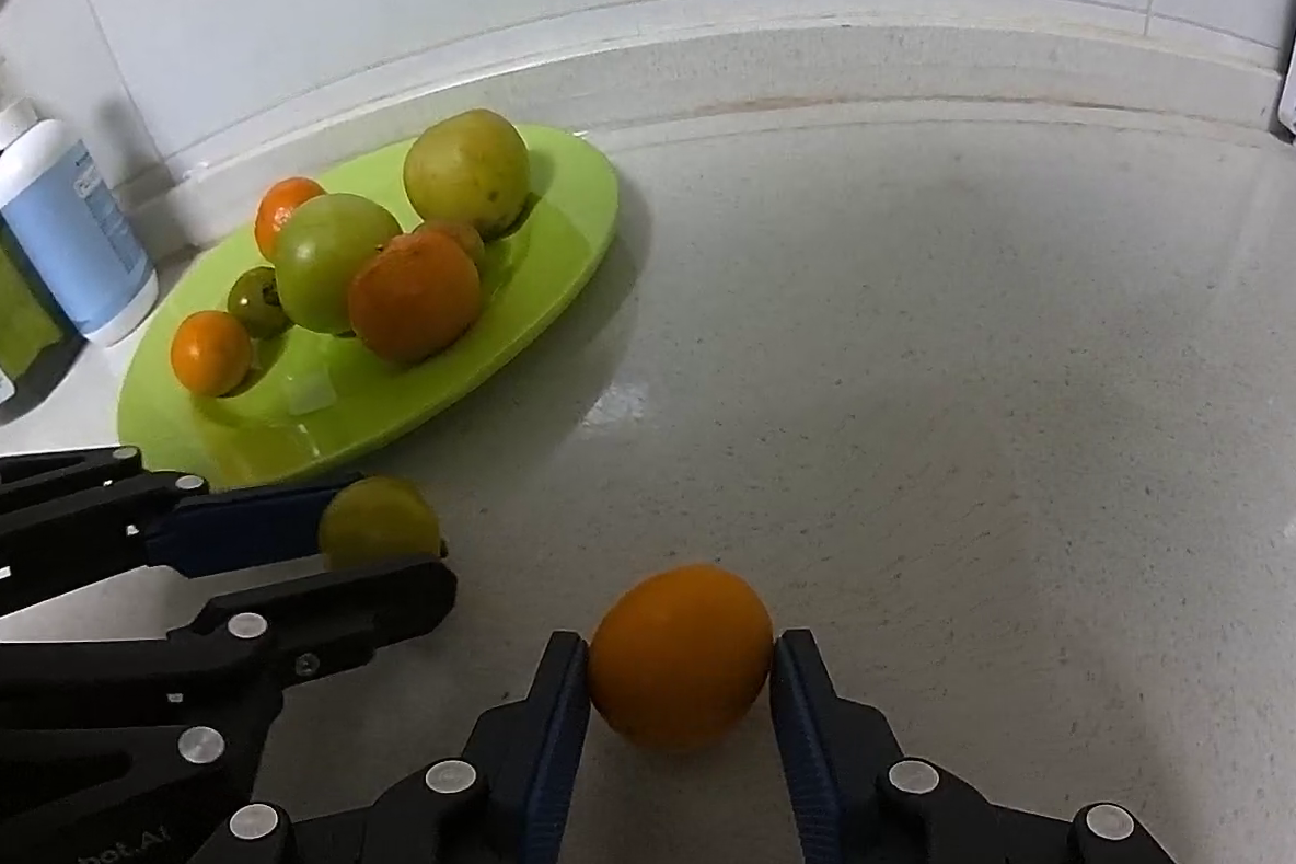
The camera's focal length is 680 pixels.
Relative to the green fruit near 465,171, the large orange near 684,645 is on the right in the image.
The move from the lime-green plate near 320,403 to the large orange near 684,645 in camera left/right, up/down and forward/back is 11.8 centimeters to the right, 5.0 centimeters down and 9.0 centimeters back.
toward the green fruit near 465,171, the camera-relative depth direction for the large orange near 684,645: farther
